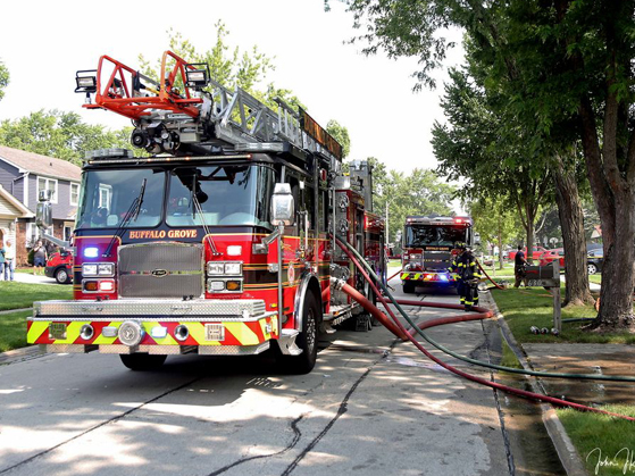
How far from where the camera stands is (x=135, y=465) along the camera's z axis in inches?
171

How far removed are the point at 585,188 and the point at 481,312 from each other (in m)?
7.92

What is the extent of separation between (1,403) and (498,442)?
15.9ft

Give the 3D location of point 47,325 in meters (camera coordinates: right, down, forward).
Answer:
(-2.77, 0.90, 6.15)

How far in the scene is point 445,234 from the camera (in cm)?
2011

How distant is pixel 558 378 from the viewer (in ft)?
23.3

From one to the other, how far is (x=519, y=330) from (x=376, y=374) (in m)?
4.12

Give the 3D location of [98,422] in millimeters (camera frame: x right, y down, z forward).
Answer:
(-1982, 1663, 5432)

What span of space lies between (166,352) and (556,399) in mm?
3885

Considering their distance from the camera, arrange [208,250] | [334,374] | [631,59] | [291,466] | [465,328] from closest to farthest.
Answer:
[291,466], [208,250], [334,374], [631,59], [465,328]

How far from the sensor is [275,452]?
4.62 meters

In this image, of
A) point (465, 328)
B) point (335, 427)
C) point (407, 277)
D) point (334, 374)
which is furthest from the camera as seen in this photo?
point (407, 277)

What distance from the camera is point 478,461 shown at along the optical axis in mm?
4519

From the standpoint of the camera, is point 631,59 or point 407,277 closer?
point 631,59

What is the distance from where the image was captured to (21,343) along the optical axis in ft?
32.1

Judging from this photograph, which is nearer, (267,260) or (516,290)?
(267,260)

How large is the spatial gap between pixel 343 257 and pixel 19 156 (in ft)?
111

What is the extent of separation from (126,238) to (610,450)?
5.04 m

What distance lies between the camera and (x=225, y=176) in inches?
261

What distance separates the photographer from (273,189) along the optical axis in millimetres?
6758

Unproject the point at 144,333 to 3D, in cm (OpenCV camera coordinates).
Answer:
(-171, 94, 593)

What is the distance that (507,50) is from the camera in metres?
9.97

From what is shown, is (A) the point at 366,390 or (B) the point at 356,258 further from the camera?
(B) the point at 356,258
